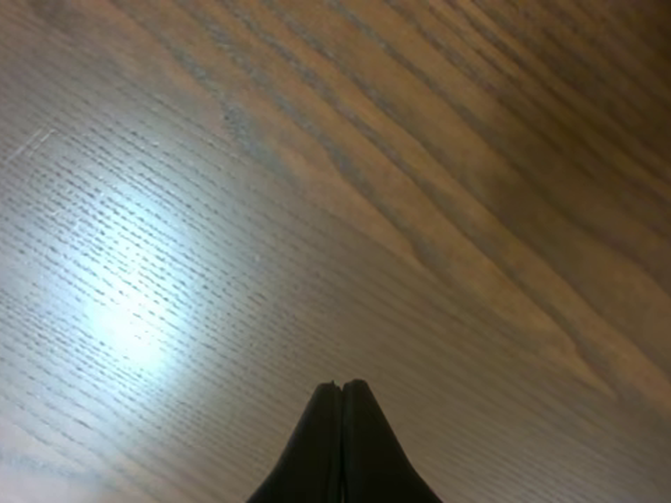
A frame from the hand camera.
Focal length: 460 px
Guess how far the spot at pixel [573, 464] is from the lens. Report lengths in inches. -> 8.5 inches
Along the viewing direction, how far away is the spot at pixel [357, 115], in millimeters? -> 173 millimeters
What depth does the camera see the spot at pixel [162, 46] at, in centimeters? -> 16.8 centimeters
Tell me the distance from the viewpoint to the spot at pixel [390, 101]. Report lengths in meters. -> 0.171 meters
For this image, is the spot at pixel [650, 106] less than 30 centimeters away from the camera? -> Yes
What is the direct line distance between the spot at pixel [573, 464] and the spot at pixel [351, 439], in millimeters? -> 199 millimeters
